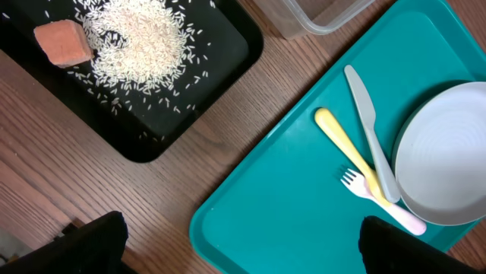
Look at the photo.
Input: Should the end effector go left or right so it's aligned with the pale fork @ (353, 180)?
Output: right
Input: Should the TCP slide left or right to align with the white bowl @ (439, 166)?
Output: right
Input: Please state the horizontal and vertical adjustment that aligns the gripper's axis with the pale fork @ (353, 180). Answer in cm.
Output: 13.9 right, 11.3 down
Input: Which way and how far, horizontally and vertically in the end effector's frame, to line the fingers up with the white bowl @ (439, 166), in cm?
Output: 26.0 right, 10.5 down
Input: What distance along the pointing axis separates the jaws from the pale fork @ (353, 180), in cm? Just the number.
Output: 18.7
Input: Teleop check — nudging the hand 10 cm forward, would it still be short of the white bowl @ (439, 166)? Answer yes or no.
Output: yes
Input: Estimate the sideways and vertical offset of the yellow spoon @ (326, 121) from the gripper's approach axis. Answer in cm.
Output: 9.8 right, 3.9 down
